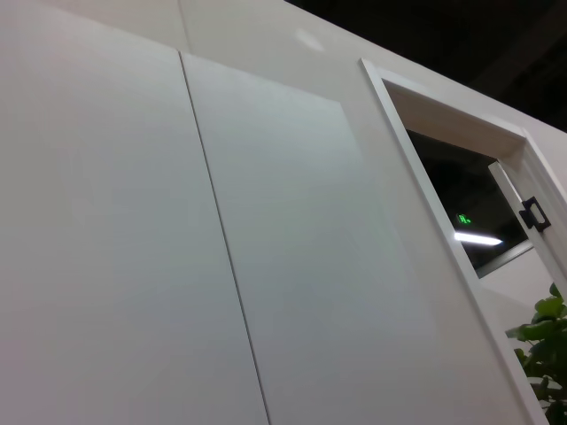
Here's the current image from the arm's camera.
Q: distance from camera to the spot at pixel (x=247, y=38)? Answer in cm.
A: roughly 114.0 centimetres
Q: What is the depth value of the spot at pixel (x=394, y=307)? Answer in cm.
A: roughly 93.9 centimetres
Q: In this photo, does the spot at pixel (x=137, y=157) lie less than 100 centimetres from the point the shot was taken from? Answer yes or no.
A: yes
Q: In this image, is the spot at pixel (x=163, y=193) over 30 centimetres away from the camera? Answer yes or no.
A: yes
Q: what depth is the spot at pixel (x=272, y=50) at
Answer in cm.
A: roughly 118.3 centimetres
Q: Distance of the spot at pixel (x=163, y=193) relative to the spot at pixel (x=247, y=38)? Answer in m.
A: roughly 0.545 metres
